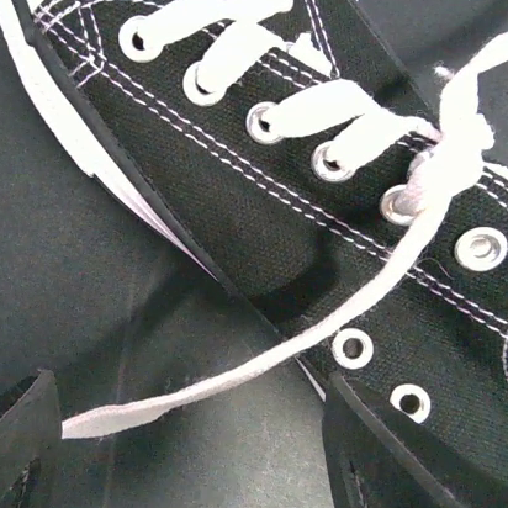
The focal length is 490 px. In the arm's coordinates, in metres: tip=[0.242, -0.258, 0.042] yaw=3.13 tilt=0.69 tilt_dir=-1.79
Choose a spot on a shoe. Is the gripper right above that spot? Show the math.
Shoe: pixel (213, 75)
Where the gripper would land: (169, 388)
Gap right in the image ≈ 0.003 m
Gap up in the image ≈ 0.068 m
Image right, in the arm's axes = (cos(yaw), sin(yaw)) = (cos(3.13), sin(3.13)) = (-1.000, 0.012)
Image up, in the arm's axes = (-sin(yaw), cos(yaw)) = (-0.012, -1.000)
Move = gap right × image right + gap up × image up = 0.003 × (-1.000, 0.012) + 0.068 × (-0.012, -1.000) = (-0.004, -0.068) m
New position = tip + move = (0.242, -0.258) + (-0.004, -0.068) = (0.238, -0.326) m
Distance to move = √((-0.004)² + (-0.068)²) = 0.068 m
Lined up (within 0.02 m)? 0.068 ≥ 0.02, so no
